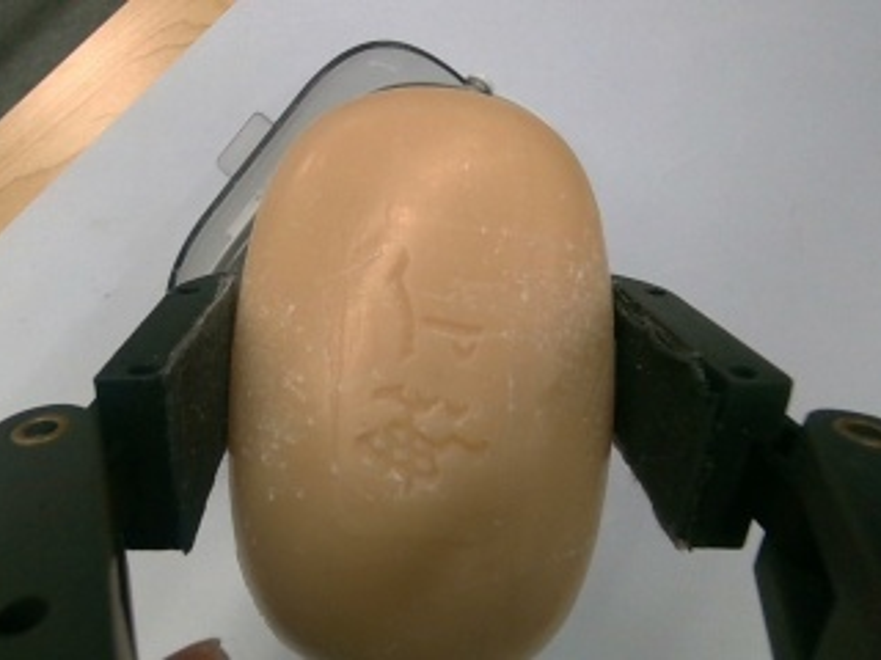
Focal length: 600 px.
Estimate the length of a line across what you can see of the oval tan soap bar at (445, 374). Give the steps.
Real size: about 5.8 cm
Edge pixels: (232, 374), (612, 374)
Size in pixels = 612 - 232 = 380 px
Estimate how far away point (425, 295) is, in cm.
8.3
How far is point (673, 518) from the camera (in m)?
0.081
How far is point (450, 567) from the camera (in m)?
0.080
